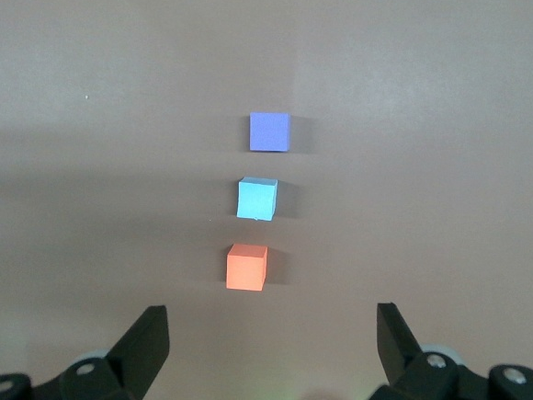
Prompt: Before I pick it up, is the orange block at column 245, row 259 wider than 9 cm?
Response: no

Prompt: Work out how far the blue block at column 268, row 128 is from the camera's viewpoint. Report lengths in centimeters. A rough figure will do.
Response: 56 cm

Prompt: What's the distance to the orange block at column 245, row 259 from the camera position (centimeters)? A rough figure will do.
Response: 60 cm

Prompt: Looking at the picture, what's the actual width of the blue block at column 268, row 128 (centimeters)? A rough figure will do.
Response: 6 cm

